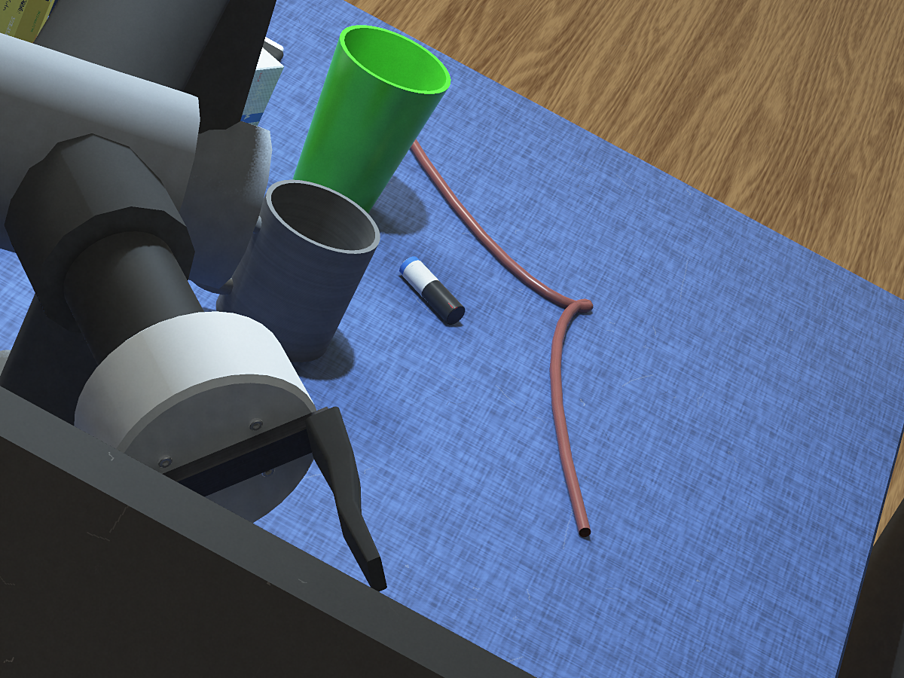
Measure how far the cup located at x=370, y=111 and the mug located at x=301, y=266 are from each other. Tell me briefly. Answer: Estimated: 0.17 meters.
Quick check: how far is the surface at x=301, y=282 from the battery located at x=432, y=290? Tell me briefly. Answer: Just about 0.16 meters.
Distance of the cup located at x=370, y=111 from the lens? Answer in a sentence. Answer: It's about 1.73 meters away.
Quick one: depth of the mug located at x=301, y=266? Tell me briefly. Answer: Roughly 1.59 meters from the viewpoint.
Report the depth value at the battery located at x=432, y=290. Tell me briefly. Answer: Close to 1.74 meters.
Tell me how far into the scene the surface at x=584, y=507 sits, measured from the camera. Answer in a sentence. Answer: The surface at x=584, y=507 sits about 1.62 meters away.
